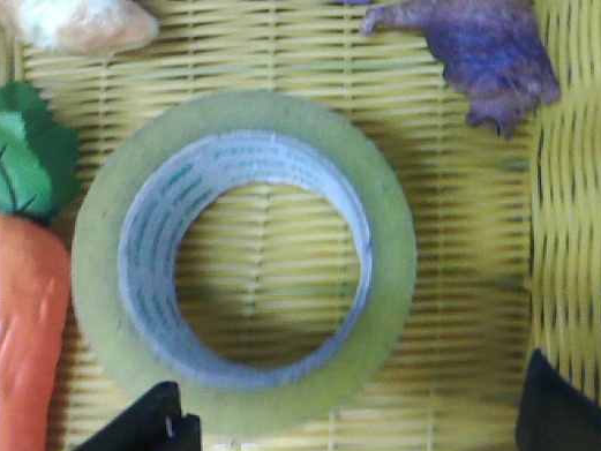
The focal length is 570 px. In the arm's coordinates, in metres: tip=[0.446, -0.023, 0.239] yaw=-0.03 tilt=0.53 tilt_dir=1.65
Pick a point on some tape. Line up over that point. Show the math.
Tape: pixel (217, 143)
Spot straight below the gripper: (374, 388)
Error right in the image ≈ -0.049 m
Error up in the image ≈ 0.084 m
Image right, in the arm's axes = (cos(yaw), sin(yaw)) = (cos(-0.03), sin(-0.03)) = (1.000, -0.030)
Image up, in the arm's axes = (-sin(yaw), cos(yaw)) = (0.030, 1.000)
Move = error right × image right + error up × image up = -0.049 × (1.000, -0.030) + 0.084 × (0.030, 1.000) = (-0.046, 0.085) m
New position = tip + move = (0.446, -0.023) + (-0.046, 0.085) = (0.400, 0.062) m
Length of the move = √((-0.046)² + 0.085²) = 0.097 m
Lined up already (within 0.02 m)? 0.097 ≥ 0.02, so no
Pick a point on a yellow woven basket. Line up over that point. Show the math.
Yellow woven basket: pixel (550, 227)
Spot straight below the gripper: (374, 388)
Error right in the image ≈ 0.070 m
Error up in the image ≈ 0.061 m
Image right, in the arm's axes = (cos(yaw), sin(yaw)) = (cos(-0.03), sin(-0.03)) = (1.000, -0.030)
Image up, in the arm's axes = (-sin(yaw), cos(yaw)) = (0.030, 1.000)
Move = error right × image right + error up × image up = 0.070 × (1.000, -0.030) + 0.061 × (0.030, 1.000) = (0.072, 0.059) m
New position = tip + move = (0.446, -0.023) + (0.072, 0.059) = (0.518, 0.036) m
Length of the move = √(0.072² + 0.059²) = 0.093 m
Lined up already (within 0.02 m)? 0.093 ≥ 0.02, so no
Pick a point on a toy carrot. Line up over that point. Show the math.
Toy carrot: pixel (28, 155)
Spot straight below the gripper: (374, 388)
Error right in the image ≈ -0.121 m
Error up in the image ≈ 0.086 m
Image right, in the arm's axes = (cos(yaw), sin(yaw)) = (cos(-0.03), sin(-0.03)) = (1.000, -0.030)
Image up, in the arm's axes = (-sin(yaw), cos(yaw)) = (0.030, 1.000)
Move = error right × image right + error up × image up = -0.121 × (1.000, -0.030) + 0.086 × (0.030, 1.000) = (-0.118, 0.090) m
New position = tip + move = (0.446, -0.023) + (-0.118, 0.090) = (0.328, 0.067) m
Length of the move = √((-0.118)² + 0.090²) = 0.148 m
Lined up already (within 0.02 m)? 0.148 ≥ 0.02, so no
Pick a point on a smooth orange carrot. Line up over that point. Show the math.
Smooth orange carrot: pixel (22, 258)
Spot straight below the gripper: (374, 388)
Error right in the image ≈ -0.124 m
Error up in the image ≈ 0.050 m
Image right, in the arm's axes = (cos(yaw), sin(yaw)) = (cos(-0.03), sin(-0.03)) = (1.000, -0.030)
Image up, in the arm's axes = (-sin(yaw), cos(yaw)) = (0.030, 1.000)
Move = error right × image right + error up × image up = -0.124 × (1.000, -0.030) + 0.050 × (0.030, 1.000) = (-0.122, 0.054) m
New position = tip + move = (0.446, -0.023) + (-0.122, 0.054) = (0.324, 0.031) m
Length of the move = √((-0.122)² + 0.054²) = 0.133 m
Lined up already (within 0.02 m)? 0.133 ≥ 0.02, so no
